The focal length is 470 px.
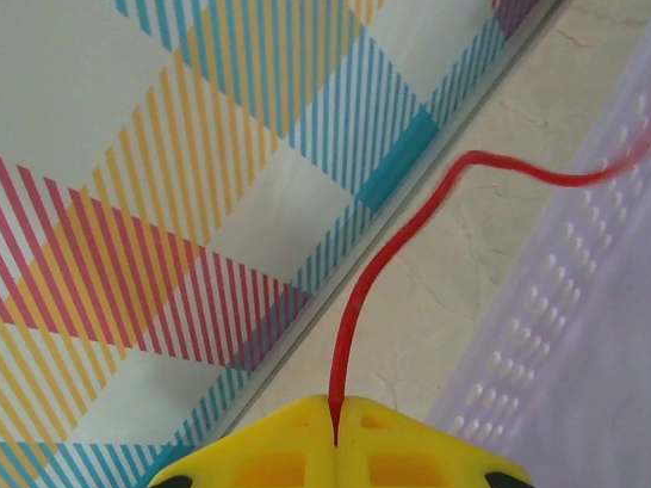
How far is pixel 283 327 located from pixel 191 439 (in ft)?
0.423

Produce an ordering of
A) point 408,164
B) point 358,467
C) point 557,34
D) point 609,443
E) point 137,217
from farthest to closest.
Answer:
point 408,164, point 557,34, point 137,217, point 609,443, point 358,467

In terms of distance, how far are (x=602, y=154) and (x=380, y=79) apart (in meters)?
0.176

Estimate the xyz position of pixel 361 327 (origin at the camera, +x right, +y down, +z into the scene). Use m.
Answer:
(0.024, 0.055, 0.306)

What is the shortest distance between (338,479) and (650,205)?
9.09 inches

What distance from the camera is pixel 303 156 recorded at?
31.9 cm

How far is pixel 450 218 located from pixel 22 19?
9.53 inches

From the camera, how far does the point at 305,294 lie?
0.394 m

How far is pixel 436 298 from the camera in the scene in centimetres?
28.2

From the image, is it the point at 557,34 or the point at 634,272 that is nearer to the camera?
the point at 634,272

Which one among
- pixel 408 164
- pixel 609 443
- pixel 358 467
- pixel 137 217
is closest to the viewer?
pixel 358 467

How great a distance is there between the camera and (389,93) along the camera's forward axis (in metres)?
0.333

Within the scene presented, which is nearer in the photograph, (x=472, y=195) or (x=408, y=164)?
(x=472, y=195)

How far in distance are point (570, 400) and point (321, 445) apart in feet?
0.633

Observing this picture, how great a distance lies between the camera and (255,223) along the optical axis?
325mm

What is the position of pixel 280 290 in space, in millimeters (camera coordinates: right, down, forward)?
(-35, 37, 374)

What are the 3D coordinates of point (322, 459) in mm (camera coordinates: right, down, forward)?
(0, 31, 67)

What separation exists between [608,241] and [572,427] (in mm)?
89

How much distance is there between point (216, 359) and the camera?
0.374m

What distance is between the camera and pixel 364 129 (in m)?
0.337

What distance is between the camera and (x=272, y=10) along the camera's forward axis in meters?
0.256

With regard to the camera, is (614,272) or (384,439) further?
(614,272)

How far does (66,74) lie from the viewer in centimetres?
21.8
